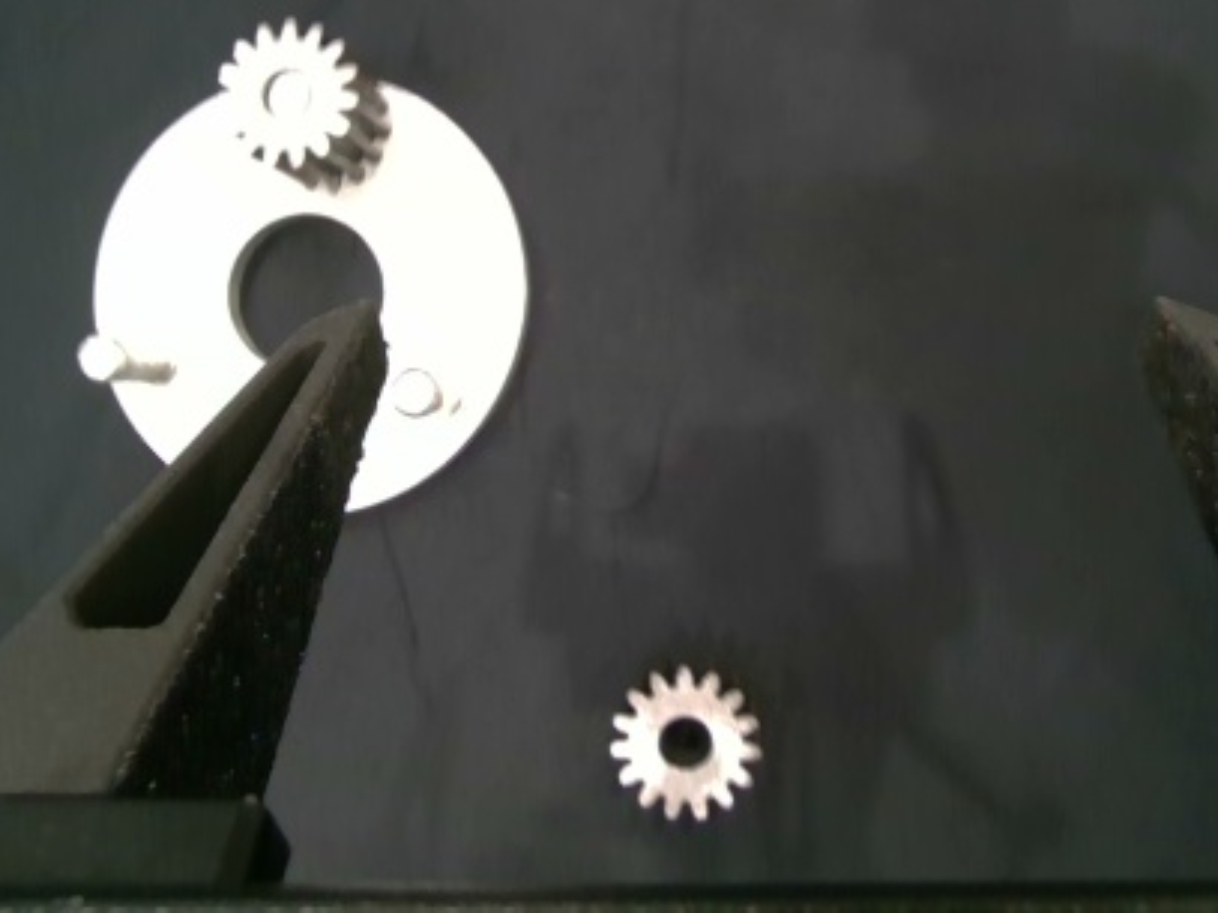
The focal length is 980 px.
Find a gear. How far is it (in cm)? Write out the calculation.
Pixel: (689, 728)
Endpoints: (614, 743), (752, 743)
Size in pixels = 752 - 614 = 138 px
Physical size: about 3.8 cm
Distance from the camera = focal length * physical size / size in pixels = 980 * 3.8 / 138 = 27.0 cm
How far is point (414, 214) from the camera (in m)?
0.301
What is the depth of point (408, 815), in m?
0.300
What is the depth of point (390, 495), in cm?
29.8
